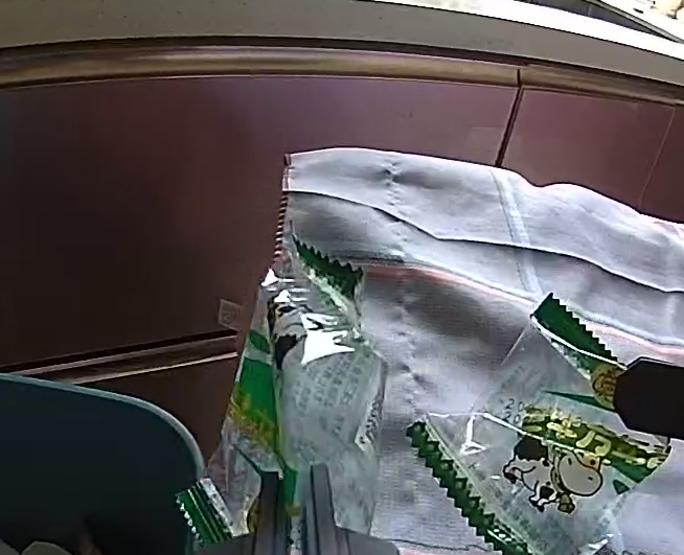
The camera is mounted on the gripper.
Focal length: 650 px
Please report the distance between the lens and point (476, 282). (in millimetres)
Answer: 315 mm.
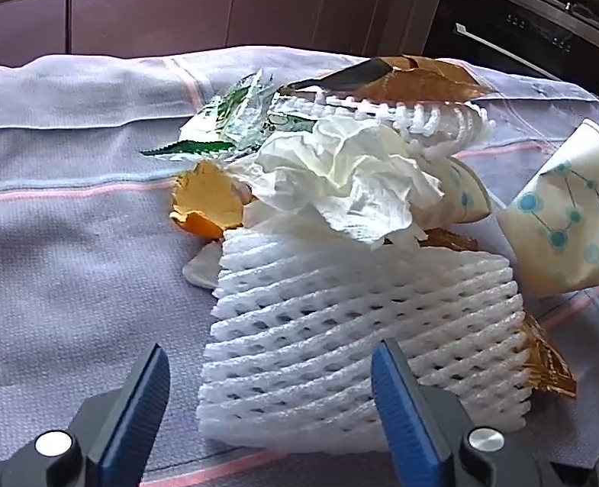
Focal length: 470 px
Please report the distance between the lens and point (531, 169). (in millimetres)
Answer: 365 mm.
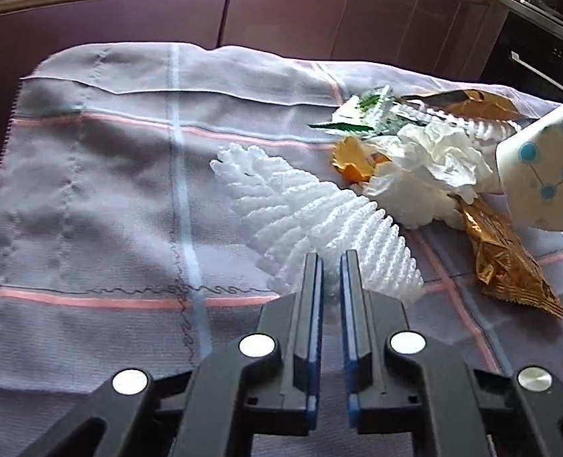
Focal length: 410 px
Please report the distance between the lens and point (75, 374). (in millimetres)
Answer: 166 mm.
